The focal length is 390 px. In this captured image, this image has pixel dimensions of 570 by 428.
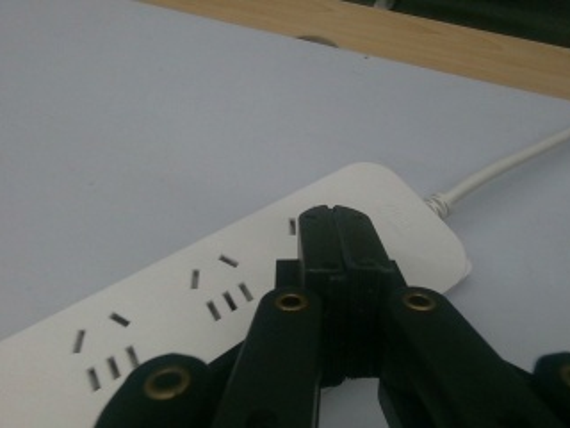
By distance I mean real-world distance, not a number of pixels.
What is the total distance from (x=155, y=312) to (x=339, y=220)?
0.075 metres

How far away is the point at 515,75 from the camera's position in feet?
0.922

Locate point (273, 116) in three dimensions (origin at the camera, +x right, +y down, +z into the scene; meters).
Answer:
(-0.007, -0.058, 0.231)

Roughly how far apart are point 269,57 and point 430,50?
0.128 m

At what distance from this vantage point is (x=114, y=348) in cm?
12.6

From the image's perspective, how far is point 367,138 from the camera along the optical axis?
0.222 meters

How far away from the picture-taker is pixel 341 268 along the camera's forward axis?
0.253 feet

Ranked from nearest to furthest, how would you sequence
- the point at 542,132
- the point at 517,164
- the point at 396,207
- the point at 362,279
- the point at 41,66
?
the point at 362,279
the point at 396,207
the point at 517,164
the point at 542,132
the point at 41,66

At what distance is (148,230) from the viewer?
187mm

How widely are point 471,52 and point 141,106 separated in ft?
0.807

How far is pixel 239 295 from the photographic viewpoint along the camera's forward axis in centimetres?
13.7

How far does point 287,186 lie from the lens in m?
0.203

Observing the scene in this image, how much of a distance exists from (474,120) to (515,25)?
1.364 meters

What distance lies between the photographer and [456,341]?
6.0 centimetres

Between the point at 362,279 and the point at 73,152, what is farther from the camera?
the point at 73,152

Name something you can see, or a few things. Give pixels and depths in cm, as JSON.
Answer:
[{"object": "strip", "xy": [179, 312], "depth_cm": 13.3}]

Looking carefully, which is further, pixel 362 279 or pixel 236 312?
pixel 236 312

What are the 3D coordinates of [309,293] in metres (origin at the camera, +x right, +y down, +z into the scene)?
(0.005, 0.015, 0.074)
